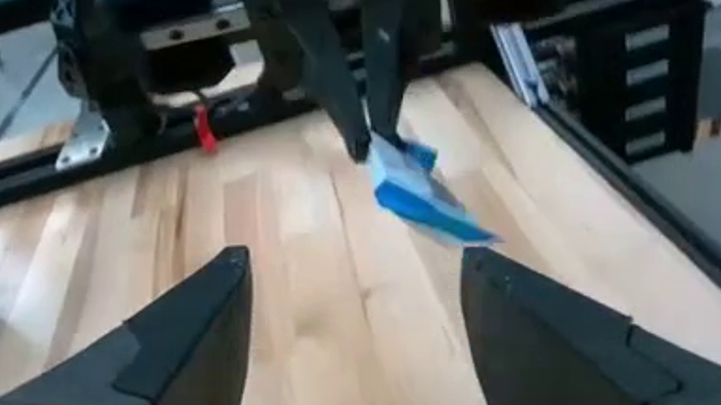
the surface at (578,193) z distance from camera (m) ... 0.431
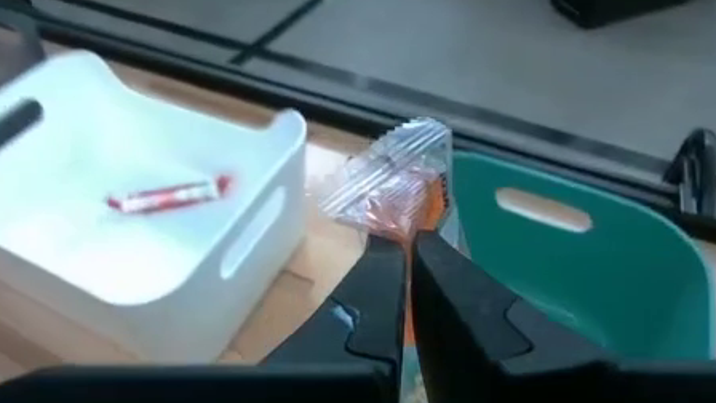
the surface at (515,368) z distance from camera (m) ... 0.058
